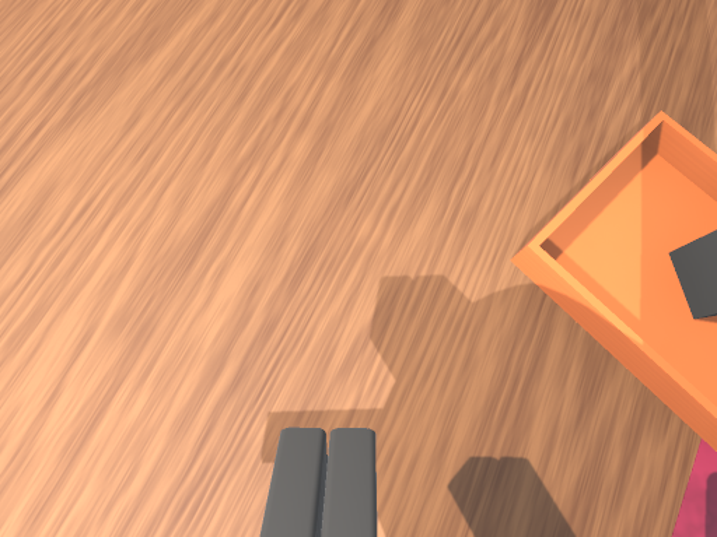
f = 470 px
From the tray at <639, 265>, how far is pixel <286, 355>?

Around 19.1 cm.

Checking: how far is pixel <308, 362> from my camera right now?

Roughly 22.6 cm from the viewpoint.

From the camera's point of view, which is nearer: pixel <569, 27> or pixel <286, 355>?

It's pixel <286, 355>.

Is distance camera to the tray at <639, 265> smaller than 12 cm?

No.

